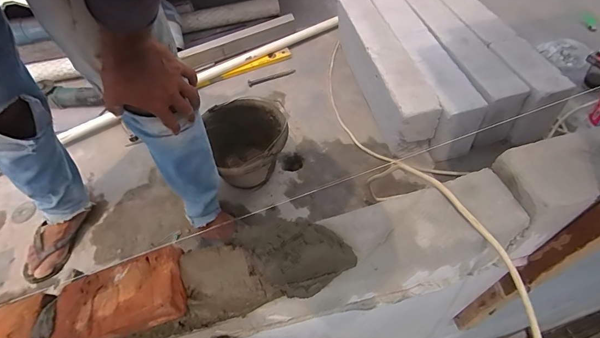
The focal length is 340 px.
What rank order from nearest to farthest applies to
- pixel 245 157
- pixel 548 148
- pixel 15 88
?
pixel 548 148 < pixel 15 88 < pixel 245 157

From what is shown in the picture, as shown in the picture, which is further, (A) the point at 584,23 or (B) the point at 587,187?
(A) the point at 584,23

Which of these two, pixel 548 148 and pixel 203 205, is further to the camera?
pixel 203 205

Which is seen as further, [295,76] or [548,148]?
[295,76]

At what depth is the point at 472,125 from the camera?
81.4 cm

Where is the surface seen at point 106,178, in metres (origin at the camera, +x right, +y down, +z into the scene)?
(-0.584, 0.026, 1.036)

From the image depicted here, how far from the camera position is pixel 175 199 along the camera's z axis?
3.085 ft

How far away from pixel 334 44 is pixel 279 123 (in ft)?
1.687

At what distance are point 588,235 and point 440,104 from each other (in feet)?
1.476

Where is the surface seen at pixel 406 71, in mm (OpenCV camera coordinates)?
(275, -252, 861)

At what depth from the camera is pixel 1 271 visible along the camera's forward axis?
35.08 inches

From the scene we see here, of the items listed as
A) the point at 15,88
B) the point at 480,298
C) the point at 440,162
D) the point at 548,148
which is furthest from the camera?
the point at 440,162

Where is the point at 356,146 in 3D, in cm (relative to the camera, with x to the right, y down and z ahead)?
(17.0, -6.7, 100.2)

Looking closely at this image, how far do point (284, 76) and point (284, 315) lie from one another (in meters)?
0.895

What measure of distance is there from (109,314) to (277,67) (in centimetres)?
97.6

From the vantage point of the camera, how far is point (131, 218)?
0.931m

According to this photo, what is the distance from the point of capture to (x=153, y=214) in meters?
0.921

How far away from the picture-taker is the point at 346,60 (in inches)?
48.25

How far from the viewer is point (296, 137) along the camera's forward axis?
1.072 m

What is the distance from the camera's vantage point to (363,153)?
981 millimetres

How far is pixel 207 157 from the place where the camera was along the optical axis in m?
0.720

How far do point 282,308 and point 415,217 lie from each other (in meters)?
0.236

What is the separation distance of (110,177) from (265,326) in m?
0.745
